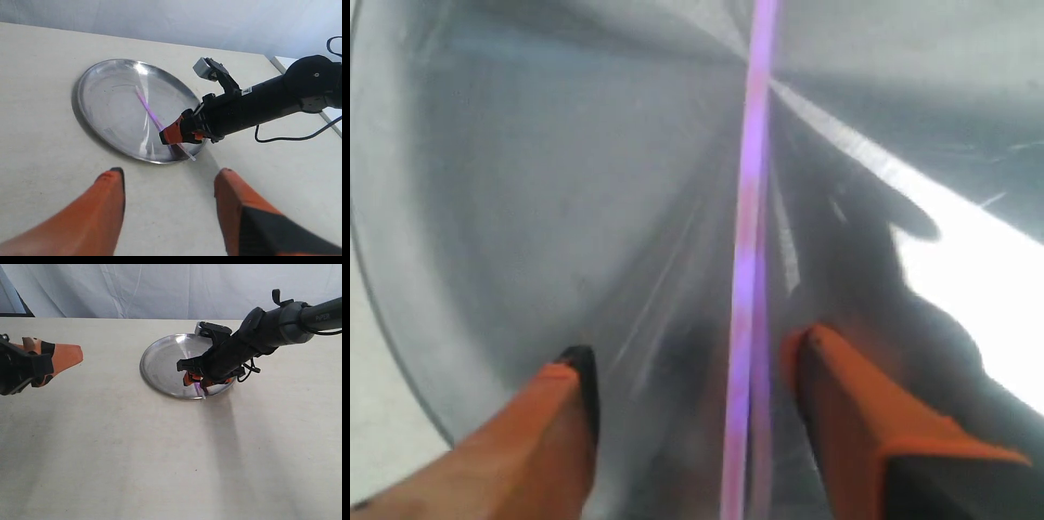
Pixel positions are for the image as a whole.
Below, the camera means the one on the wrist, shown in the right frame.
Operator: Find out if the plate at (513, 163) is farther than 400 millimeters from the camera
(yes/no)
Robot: No
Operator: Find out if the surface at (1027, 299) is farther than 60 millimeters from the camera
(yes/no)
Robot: Yes
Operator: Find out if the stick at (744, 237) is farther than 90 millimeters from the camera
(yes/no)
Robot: Yes
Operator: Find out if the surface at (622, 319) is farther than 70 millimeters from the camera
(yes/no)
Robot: Yes
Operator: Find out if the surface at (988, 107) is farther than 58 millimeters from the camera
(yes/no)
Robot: Yes
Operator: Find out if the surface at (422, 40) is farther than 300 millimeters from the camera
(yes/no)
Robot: No
